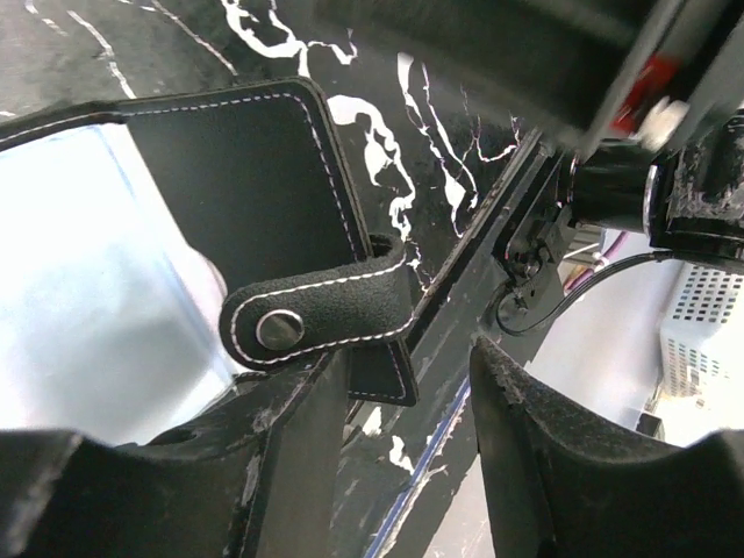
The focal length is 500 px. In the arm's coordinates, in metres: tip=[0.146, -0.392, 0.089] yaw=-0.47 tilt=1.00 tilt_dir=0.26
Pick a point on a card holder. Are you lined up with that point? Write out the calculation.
Card holder: at (244, 174)
Going straight down, the gripper lands at: (264, 295)
Gap right in the image: about -0.024 m
Gap up in the image: about 0.048 m
Image right, in the arm's axes = (cos(yaw), sin(yaw)) = (cos(-0.47), sin(-0.47)) = (0.892, -0.453)
Image up, in the arm's axes = (-sin(yaw), cos(yaw)) = (0.453, 0.892)
Move = gap right * image right + gap up * image up = -0.024 * (0.892, -0.453) + 0.048 * (0.453, 0.892) = (0.000, 0.054) m
New position = tip + move = (0.146, -0.392) + (0.000, 0.054) = (0.146, -0.338) m
Length of the move = sqrt(0.000^2 + 0.054^2) = 0.054 m
Lined up (within 0.02 m)? 0.054 >= 0.02, so no
